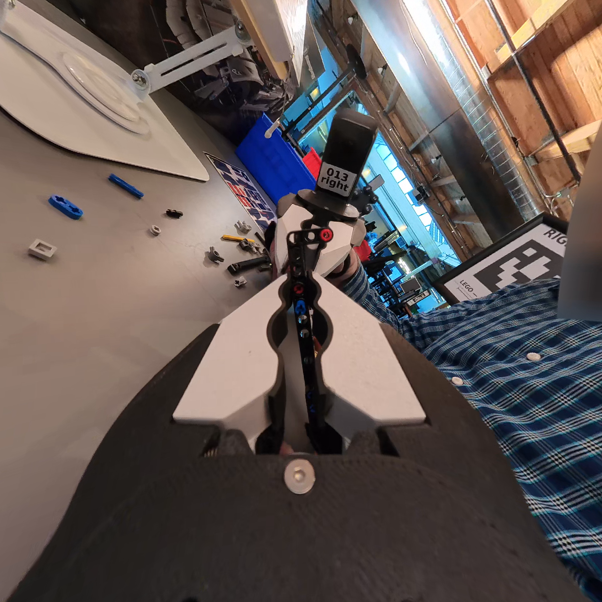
- How much further from the camera does pixel x=453, y=286 appear to be than pixel x=62, y=537 in mm?
- About 651 millimetres.
- How much further from the camera does pixel x=118, y=270 appear to be than pixel x=247, y=310 in mm?
- About 54 millimetres.
- How much further from the camera does pixel x=170, y=246 appear to be than pixel x=126, y=324 in mm?
- About 68 millimetres.
- Camera-to-pixel x=595, y=534 range in mm?
- 154 millimetres.
